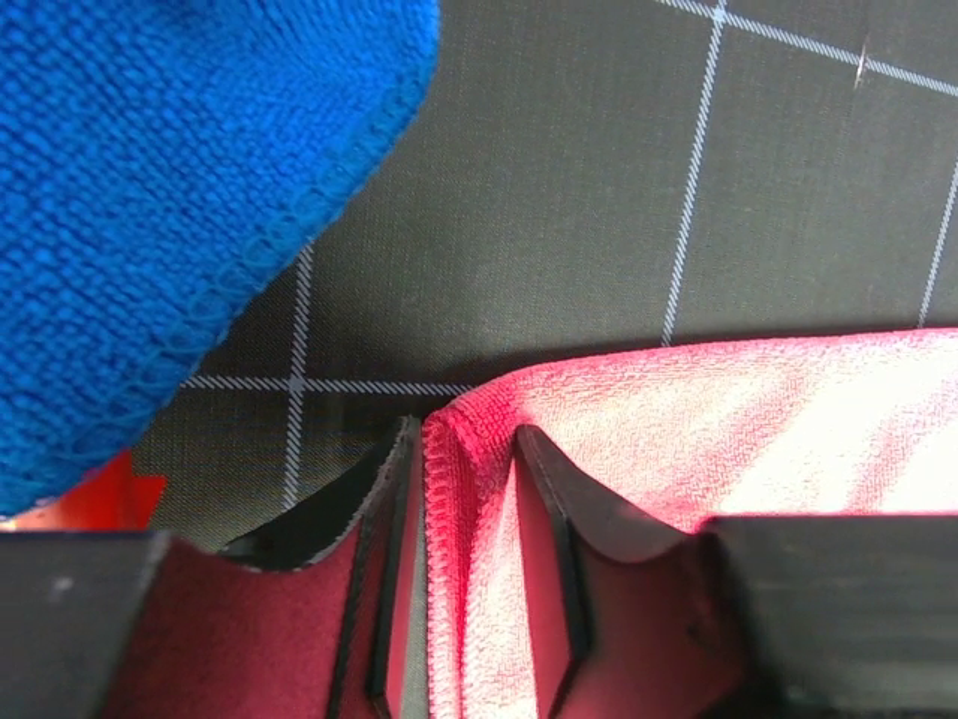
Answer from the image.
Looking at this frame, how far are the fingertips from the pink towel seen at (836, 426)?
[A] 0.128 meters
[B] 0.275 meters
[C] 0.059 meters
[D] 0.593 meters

A

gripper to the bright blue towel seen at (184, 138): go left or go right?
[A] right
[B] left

B

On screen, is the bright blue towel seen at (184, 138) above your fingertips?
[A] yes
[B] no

A

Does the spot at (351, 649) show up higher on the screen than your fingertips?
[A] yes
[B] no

B

